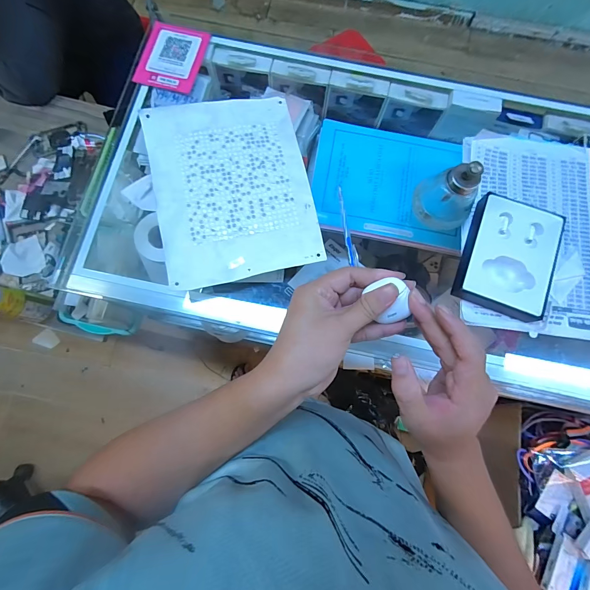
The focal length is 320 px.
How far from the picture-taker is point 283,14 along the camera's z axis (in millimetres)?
1823

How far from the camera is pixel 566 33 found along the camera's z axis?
1787 millimetres

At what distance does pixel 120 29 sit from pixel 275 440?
4.398ft

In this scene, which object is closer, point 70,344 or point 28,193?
point 28,193

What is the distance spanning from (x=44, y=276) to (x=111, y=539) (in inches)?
26.19

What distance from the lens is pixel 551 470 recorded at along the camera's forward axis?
812 millimetres

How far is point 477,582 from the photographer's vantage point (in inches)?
8.59

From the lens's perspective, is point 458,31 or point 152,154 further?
point 458,31

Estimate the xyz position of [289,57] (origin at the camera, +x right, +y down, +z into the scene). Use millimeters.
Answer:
(-9, -400, 539)

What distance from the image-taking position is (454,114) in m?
0.552

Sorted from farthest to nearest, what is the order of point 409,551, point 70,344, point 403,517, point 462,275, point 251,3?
1. point 251,3
2. point 70,344
3. point 462,275
4. point 403,517
5. point 409,551

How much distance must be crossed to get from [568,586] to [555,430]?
1.117 ft

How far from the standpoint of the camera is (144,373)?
146.5 cm

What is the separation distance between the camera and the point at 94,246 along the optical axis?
2.043 feet

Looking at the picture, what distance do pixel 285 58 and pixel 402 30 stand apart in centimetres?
187.9

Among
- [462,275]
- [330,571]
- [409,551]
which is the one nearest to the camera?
[330,571]

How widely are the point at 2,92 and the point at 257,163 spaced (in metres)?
0.851

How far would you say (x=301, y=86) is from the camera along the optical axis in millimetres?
555

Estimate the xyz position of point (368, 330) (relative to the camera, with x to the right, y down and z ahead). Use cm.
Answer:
(7.4, 3.6, 32.2)

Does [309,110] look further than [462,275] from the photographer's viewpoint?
Yes

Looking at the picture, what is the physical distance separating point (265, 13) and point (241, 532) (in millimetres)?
2396

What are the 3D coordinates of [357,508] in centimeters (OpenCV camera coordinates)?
(5.0, 17.2, 25.8)

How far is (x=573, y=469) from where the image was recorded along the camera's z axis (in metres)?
0.798
